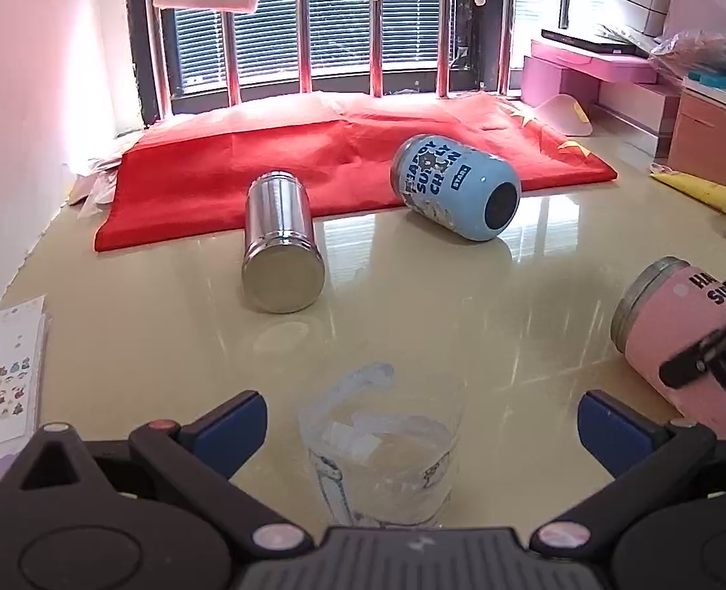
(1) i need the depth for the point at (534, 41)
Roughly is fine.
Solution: 82 cm
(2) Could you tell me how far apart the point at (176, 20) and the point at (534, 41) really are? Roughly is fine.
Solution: 70 cm
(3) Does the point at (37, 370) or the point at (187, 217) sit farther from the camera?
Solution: the point at (187, 217)
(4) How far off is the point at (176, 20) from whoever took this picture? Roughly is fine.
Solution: 78 cm
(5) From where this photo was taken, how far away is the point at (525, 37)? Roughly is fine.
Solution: 88 cm
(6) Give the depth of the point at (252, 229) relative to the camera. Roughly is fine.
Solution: 40 cm
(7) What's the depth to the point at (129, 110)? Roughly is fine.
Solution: 86 cm
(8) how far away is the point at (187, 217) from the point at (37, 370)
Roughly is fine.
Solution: 25 cm
